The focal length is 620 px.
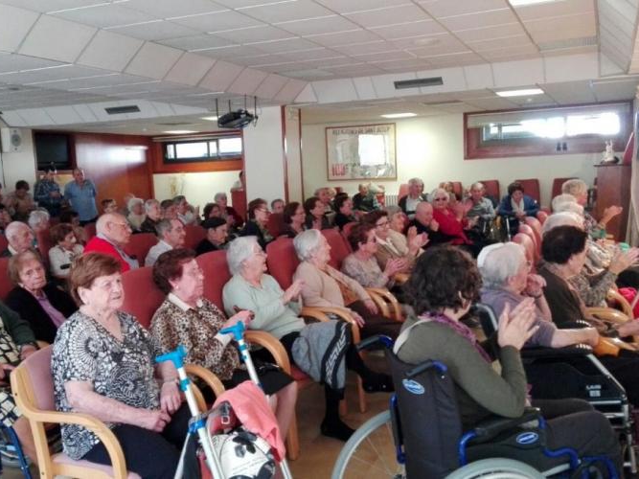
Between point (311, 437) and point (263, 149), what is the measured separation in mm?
5719

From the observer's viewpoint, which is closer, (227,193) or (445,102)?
(445,102)

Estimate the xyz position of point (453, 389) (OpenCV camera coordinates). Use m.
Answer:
(0.40, 0.44, 1.84)

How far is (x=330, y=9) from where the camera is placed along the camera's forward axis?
4.44m

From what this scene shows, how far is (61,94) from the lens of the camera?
733cm

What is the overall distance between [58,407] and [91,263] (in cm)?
51

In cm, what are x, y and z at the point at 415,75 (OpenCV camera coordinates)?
(117, -201, 762)

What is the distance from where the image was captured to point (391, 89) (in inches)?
306

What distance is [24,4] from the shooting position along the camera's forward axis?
159 inches

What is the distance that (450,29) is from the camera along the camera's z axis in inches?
209

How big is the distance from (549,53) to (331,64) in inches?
93.9

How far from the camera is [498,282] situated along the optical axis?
106 inches

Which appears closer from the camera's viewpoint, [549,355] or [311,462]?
[549,355]

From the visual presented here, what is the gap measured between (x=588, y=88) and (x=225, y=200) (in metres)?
5.03

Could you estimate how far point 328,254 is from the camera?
13.0 ft

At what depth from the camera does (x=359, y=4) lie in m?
4.36

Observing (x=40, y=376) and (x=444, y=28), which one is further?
(x=444, y=28)

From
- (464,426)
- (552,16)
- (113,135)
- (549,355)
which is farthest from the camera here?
(113,135)

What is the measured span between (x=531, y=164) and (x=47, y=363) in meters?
10.2

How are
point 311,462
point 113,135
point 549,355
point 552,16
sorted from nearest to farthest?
point 549,355 < point 311,462 < point 552,16 < point 113,135

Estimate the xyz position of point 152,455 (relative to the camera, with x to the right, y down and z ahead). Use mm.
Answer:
(-551, 714, 2044)

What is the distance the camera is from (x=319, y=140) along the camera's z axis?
1263 cm

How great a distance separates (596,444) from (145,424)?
150cm
